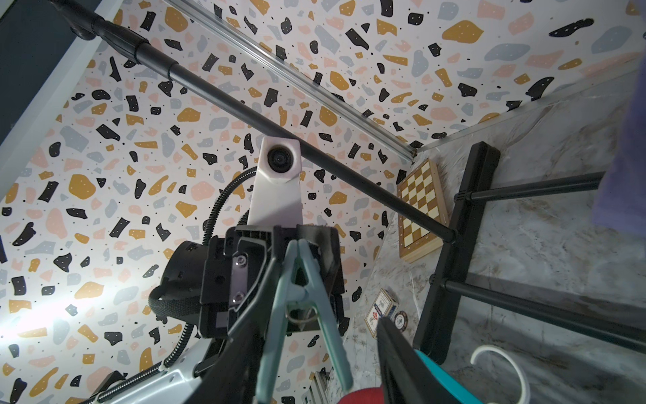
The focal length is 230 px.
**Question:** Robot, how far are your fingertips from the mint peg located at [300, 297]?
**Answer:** 1.5 cm

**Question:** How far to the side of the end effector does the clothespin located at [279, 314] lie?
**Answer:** Left: 1.6 cm

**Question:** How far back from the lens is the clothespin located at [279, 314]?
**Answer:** 9.1 cm

